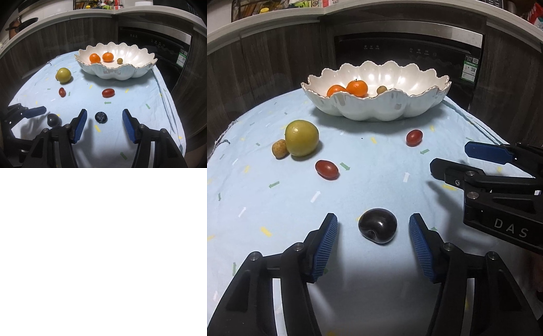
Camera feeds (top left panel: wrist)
How wide should I open the fingers to get around the blueberry at (101, 117)? Roughly is fine. Reply in plain English. I'd estimate 2 centimetres.
